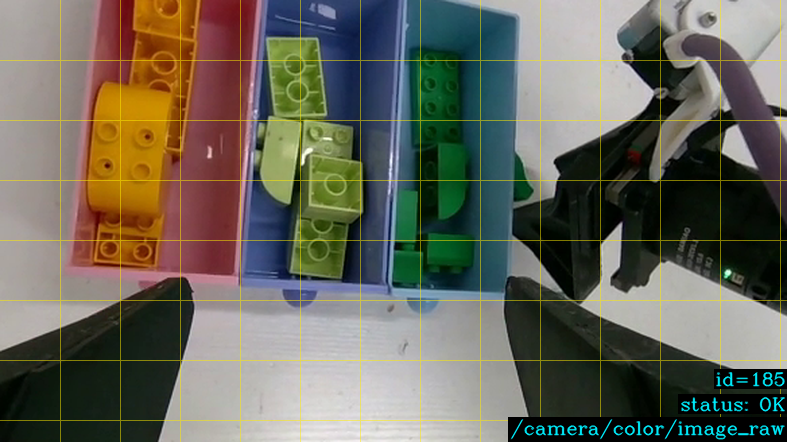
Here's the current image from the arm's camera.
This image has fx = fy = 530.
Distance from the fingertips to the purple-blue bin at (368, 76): 19.5 centimeters.
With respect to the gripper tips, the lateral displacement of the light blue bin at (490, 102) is 8.4 centimeters right.
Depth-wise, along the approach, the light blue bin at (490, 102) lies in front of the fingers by 18.6 centimeters.
